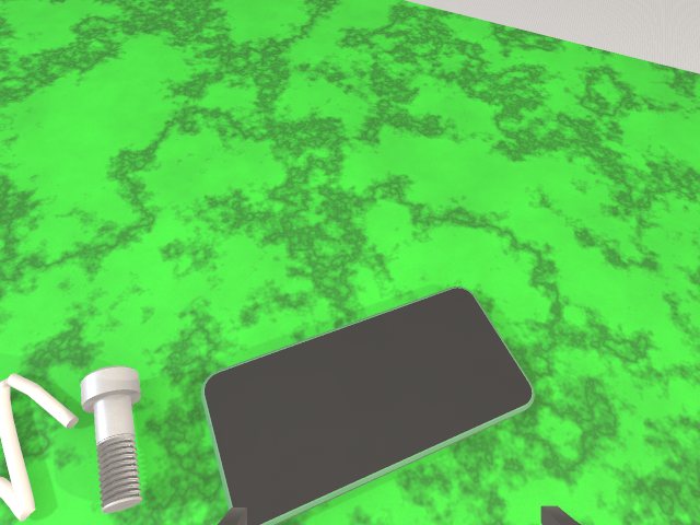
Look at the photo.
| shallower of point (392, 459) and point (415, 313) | point (392, 459) |
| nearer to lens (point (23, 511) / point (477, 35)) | point (23, 511) |
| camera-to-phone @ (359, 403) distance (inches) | 8.9 |
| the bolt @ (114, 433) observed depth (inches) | 7.9 |
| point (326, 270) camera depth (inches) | 11.0 |
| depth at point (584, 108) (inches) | 14.9 |
